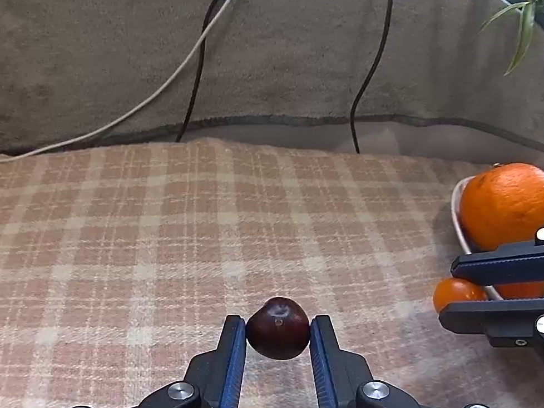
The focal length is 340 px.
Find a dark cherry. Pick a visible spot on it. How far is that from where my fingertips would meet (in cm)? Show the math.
Where the fingertips would meet: pixel (277, 326), depth: about 13.1 cm
Dark cherry: pixel (277, 328), depth: about 11.6 cm
Ahead = object depth - fingertip depth = 11.6 - 13.1 = -1.5 cm
Right of the fingertips: about 0.0 cm
Down from the fingertips: about -0.3 cm
Distance = sqrt(ahead^2 + right^2 + down^2) = sqrt((-1.5)^2 + 0.0^2 + (-0.3)^2) = 1.5 cm
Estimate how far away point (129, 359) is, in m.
0.14
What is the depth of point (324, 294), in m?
0.19
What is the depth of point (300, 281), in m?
0.19
